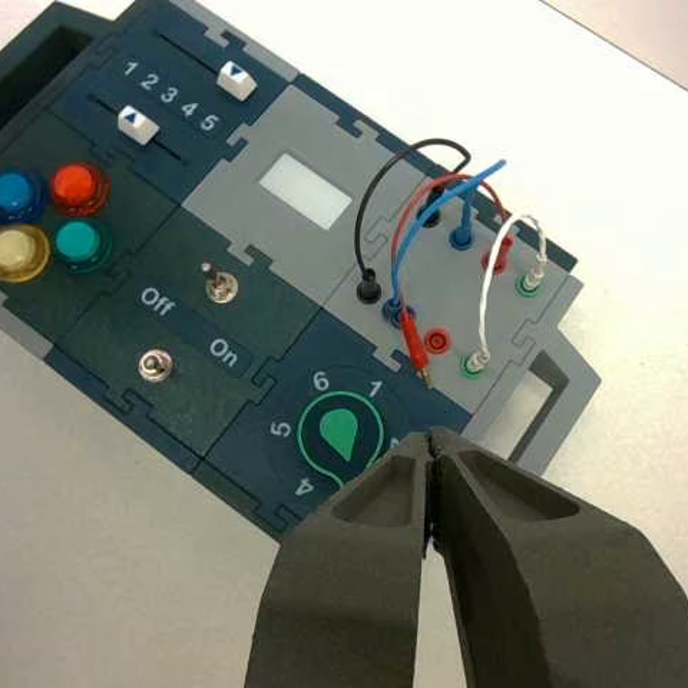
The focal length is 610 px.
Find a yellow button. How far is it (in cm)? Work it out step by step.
Position in the image: (16, 254)
Edge pixels: (17, 225), (17, 281)
Size in pixels = 281 - 225 = 56 px
Actual size ≈ 2.9 cm
Depth = focal length · actual size / size in pixels = 610 · 2.9 / 56 = 31.6 cm
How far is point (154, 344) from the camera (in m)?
0.32
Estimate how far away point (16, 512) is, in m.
0.38
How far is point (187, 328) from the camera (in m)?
0.32
